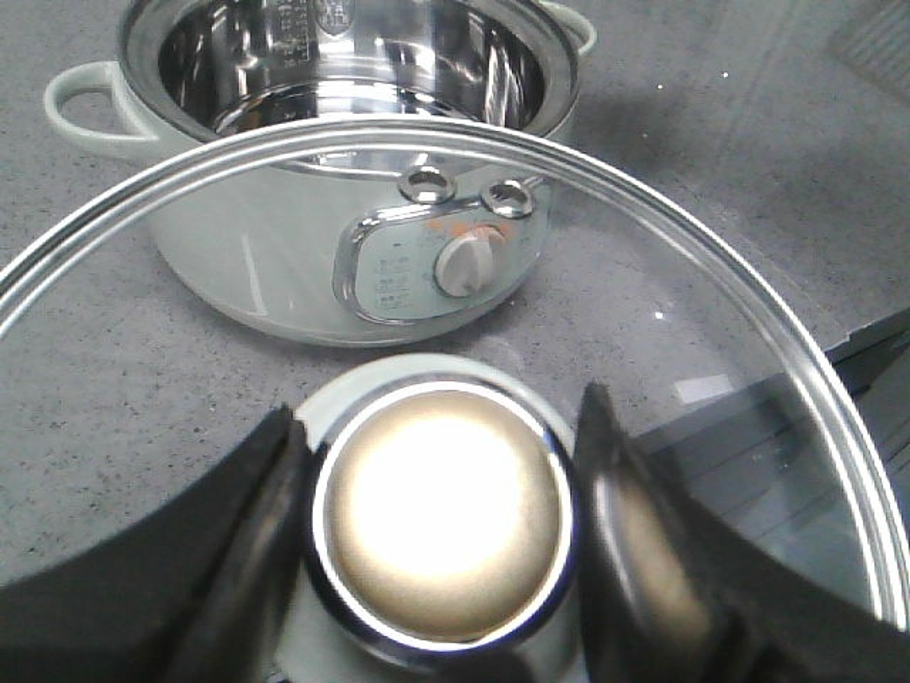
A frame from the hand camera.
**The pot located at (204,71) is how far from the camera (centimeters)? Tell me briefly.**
In this image, the depth of the pot located at (204,71) is roughly 41.6 centimeters.

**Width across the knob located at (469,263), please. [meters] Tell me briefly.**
From the image, the width of the knob located at (469,263) is estimated at 0.039 meters.

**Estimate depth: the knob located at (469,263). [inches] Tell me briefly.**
Looking through the camera, the knob located at (469,263) is about 13.2 inches away.

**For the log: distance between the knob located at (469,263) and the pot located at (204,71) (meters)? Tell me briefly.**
distance from the knob located at (469,263) to the pot located at (204,71) is roughly 0.212 meters

